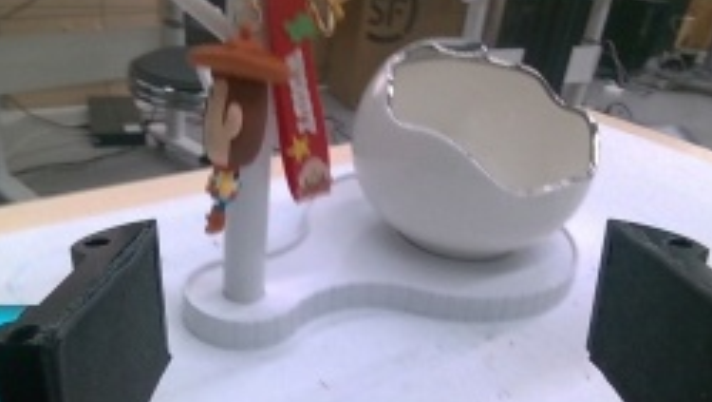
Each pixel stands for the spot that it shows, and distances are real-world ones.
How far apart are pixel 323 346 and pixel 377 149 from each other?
0.347 ft

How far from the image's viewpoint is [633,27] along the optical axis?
3653mm

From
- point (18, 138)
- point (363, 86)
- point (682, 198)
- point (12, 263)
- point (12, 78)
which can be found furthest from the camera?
point (363, 86)

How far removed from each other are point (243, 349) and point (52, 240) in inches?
5.68

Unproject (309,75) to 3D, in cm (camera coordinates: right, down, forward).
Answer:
(-1.9, -4.9, 24.7)

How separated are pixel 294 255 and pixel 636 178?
1.171 feet

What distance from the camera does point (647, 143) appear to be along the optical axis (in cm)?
65.7

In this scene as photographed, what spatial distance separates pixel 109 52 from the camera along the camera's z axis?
1925 millimetres

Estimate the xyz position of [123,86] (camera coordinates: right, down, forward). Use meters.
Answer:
(-0.913, -0.445, 2.423)

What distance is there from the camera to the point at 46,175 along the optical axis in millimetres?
1828

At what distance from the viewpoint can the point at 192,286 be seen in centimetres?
29.6

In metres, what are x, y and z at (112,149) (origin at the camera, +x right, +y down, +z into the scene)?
(-0.822, -0.172, 2.063)

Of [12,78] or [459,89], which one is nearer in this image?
[459,89]

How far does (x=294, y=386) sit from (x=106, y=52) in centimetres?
189.5

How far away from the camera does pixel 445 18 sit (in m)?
2.566

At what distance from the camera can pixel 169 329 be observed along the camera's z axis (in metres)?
0.283

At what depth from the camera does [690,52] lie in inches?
150.41

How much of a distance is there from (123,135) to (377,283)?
77.76 inches

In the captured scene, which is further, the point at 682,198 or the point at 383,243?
the point at 682,198

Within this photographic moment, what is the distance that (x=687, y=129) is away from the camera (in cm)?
293.9

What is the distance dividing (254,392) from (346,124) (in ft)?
7.534

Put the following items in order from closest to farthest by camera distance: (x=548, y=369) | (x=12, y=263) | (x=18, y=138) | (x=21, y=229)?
(x=548, y=369)
(x=12, y=263)
(x=21, y=229)
(x=18, y=138)

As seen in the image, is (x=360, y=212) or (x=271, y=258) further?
(x=360, y=212)
